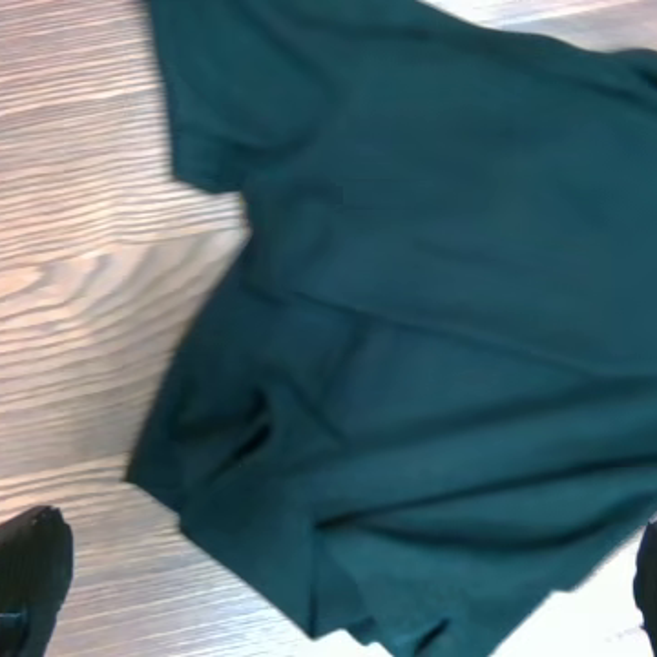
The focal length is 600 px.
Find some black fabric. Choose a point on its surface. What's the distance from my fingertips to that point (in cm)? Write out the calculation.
Where the fingertips would meet: at (352, 540), depth ≈ 9.5 cm
Black fabric: at (572, 298), depth ≈ 38.2 cm
Ahead = object depth − fingertip depth = 38.2 − 9.5 = 28.7 cm
Right of the fingertips ≈ 13.9 cm
Down from the fingertips ≈ -5.4 cm
Distance = √(ahead² + right² + down²) = √(28.7² + 13.9² + (-5.4)²) = 32.3 cm
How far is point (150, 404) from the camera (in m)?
0.363
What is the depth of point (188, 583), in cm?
37.5
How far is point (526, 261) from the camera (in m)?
0.377
